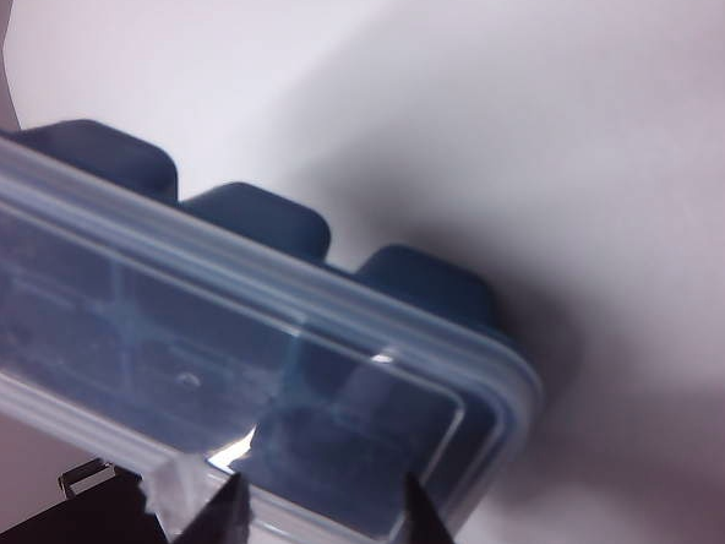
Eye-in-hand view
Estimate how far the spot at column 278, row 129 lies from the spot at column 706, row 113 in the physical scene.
Approximately 11.1 cm
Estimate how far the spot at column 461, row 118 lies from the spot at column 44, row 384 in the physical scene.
Approximately 9.7 cm
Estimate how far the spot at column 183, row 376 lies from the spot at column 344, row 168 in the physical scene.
Approximately 6.3 cm
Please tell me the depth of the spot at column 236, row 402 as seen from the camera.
Approximately 10.0 cm
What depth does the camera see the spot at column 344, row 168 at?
Approximately 13.7 cm
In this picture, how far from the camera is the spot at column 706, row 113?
Approximately 7.2 cm
